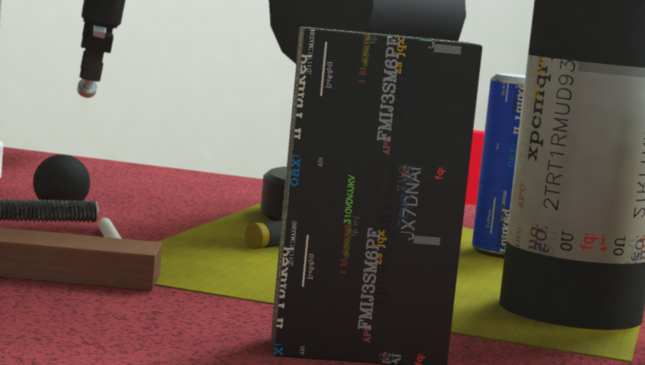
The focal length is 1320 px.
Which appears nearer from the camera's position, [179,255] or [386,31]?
[179,255]

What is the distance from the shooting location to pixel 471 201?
2.992m

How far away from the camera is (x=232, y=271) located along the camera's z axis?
84.3 cm

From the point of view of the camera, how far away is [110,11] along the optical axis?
1.233 m

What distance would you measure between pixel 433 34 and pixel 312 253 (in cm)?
42.7

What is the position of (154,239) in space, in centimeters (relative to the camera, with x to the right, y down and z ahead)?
(-11.8, 4.0, 92.6)

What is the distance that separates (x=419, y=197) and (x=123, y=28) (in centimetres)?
369.9

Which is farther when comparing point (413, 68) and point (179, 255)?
point (179, 255)

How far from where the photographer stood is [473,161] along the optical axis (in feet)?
9.780

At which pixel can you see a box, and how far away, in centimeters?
(374, 197), 64.9 centimeters

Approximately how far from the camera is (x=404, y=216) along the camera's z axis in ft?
2.138

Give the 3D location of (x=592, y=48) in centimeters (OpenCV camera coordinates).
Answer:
(15.4, -7.7, 75.7)

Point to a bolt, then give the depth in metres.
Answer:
(49, 211), 0.923 metres

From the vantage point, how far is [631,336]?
2.523ft

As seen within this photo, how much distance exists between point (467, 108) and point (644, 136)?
0.551 ft

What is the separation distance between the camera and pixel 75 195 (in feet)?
3.246

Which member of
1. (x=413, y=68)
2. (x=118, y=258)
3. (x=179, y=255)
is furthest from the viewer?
(x=179, y=255)

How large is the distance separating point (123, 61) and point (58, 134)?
316 millimetres

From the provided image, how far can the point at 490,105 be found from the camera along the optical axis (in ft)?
3.203
